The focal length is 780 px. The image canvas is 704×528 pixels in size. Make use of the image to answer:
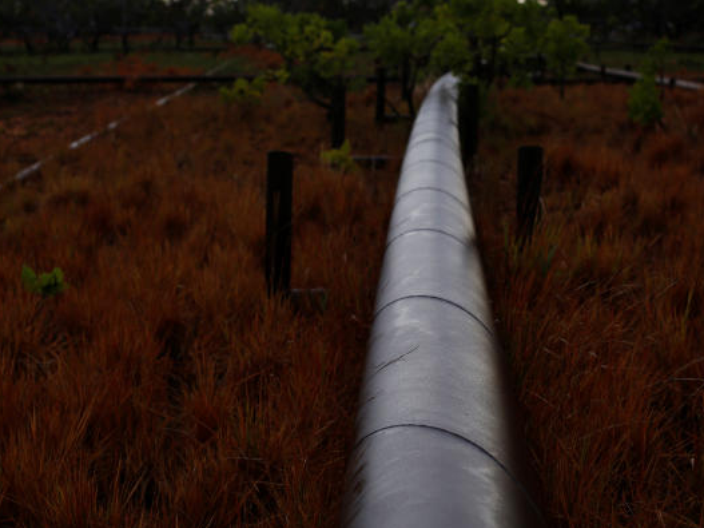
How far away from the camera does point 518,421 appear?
159 centimetres

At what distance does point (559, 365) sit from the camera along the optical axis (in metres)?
2.28

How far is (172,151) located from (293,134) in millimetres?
1723

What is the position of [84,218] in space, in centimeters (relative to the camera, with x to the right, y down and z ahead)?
(-142, -24, 438)

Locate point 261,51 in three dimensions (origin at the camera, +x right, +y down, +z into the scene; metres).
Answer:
(-2.58, -6.16, 23.61)

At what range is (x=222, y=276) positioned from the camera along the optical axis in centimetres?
329

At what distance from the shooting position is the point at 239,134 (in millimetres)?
8705

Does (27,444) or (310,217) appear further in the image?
(310,217)

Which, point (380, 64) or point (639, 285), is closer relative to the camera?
point (639, 285)

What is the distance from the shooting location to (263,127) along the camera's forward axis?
9238 mm

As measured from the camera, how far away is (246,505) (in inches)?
71.6

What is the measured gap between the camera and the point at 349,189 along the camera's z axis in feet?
16.0

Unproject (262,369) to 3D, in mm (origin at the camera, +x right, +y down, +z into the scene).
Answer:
(-270, 324, 2417)

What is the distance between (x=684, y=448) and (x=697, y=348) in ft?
1.88

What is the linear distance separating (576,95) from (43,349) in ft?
33.2

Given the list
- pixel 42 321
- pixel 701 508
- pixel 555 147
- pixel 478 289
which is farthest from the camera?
pixel 555 147

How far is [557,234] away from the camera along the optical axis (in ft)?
11.1

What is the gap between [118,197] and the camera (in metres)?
4.85

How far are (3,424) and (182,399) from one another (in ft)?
1.50

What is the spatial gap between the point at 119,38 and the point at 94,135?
31565mm

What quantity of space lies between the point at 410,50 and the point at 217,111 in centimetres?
352

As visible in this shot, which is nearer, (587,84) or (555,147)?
(555,147)

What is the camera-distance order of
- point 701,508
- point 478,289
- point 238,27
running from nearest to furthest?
point 701,508 < point 478,289 < point 238,27
